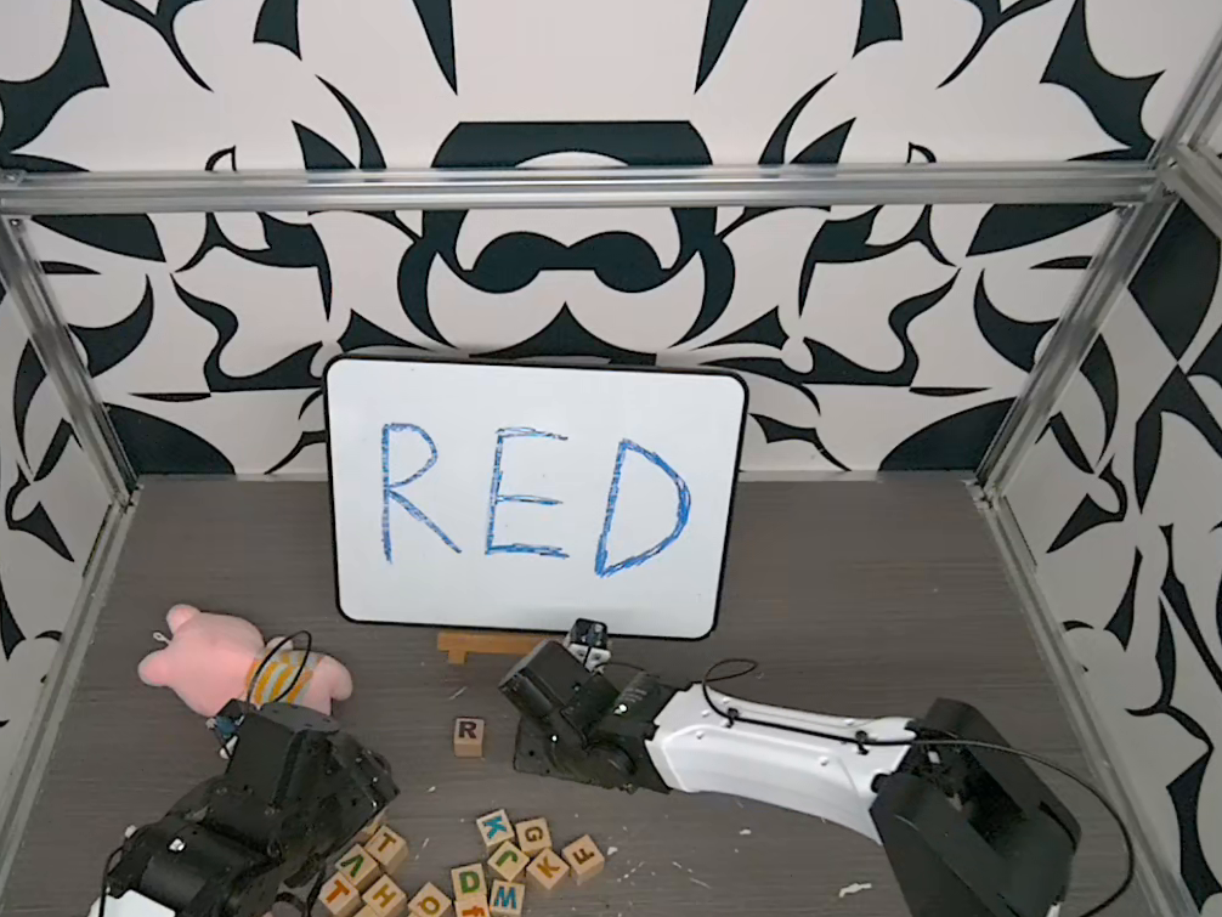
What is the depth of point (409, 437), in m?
0.926
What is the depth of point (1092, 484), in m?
1.072
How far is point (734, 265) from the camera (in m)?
1.043
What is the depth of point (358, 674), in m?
1.030
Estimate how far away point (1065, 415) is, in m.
1.136
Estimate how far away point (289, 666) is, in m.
0.956
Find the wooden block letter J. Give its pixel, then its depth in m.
(507, 861), 0.876 m
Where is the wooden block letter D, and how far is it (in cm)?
(470, 883), 86.2 cm
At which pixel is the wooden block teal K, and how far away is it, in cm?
(494, 826), 89.9 cm
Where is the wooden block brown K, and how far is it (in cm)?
(548, 867), 87.2 cm
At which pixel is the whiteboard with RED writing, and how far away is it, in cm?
(468, 494), 95.5 cm
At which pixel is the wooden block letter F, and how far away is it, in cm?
(583, 855), 87.8 cm
